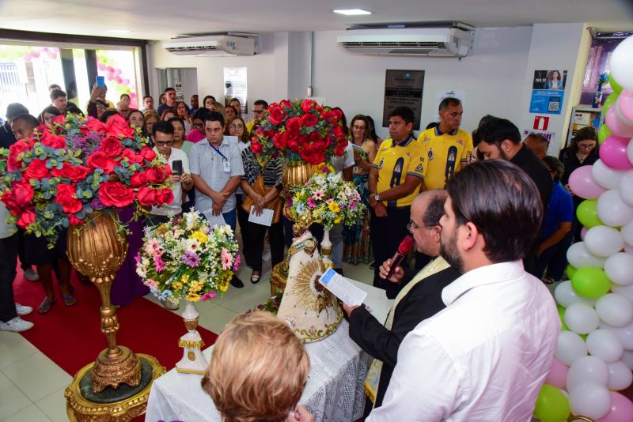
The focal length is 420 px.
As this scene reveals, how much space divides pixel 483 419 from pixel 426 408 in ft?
0.53

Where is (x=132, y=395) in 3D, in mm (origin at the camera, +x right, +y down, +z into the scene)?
(-909, 913, 2070)

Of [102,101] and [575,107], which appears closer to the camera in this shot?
[575,107]

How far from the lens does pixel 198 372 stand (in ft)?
5.81

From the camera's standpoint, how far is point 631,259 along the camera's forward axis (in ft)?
7.24

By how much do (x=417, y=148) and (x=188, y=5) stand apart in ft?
9.04

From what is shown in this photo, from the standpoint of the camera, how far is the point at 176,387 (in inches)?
67.1

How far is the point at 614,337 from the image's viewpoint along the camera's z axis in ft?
7.61

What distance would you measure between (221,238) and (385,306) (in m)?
1.03

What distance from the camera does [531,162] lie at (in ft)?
8.54

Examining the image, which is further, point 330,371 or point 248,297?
point 248,297

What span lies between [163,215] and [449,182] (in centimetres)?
279

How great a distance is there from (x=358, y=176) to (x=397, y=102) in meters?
2.62

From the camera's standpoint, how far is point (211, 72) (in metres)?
8.49

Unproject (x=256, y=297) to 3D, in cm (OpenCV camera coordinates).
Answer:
(-53, 77, 374)

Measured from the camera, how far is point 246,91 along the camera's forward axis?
7965mm

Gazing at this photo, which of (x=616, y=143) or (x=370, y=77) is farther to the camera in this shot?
(x=370, y=77)

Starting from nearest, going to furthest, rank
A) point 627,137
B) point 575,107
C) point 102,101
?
1. point 627,137
2. point 575,107
3. point 102,101

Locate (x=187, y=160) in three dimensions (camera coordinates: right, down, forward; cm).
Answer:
(-110, -43, 354)

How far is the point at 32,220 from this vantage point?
1735 millimetres

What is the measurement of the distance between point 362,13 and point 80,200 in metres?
3.87

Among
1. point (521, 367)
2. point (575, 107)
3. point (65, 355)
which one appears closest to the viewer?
point (521, 367)

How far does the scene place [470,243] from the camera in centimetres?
100
